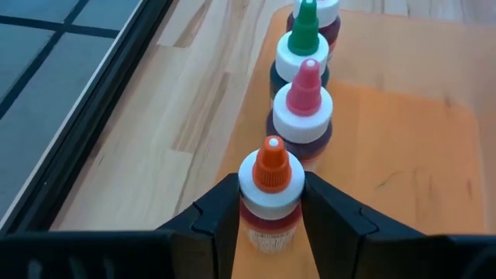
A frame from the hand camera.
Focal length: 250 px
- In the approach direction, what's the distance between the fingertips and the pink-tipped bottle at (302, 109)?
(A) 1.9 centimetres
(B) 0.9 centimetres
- (A) 1.9 centimetres
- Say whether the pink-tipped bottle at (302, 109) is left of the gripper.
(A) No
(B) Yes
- (A) No
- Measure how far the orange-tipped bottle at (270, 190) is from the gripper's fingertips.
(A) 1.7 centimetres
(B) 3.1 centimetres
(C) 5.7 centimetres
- (A) 1.7 centimetres
